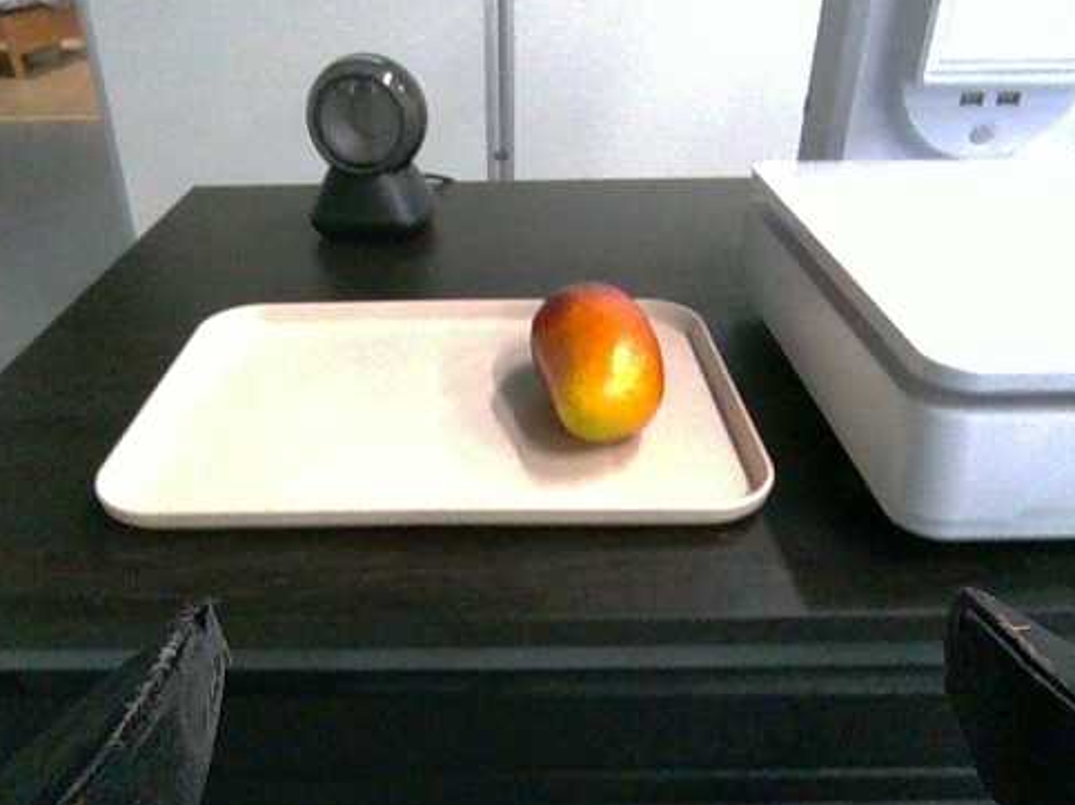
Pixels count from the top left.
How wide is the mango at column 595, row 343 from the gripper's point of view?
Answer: 5.8 cm
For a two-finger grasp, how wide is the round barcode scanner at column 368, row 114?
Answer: 8.0 cm
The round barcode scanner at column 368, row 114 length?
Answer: 13.9 cm
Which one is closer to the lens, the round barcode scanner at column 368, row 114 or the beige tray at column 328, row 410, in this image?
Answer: The beige tray
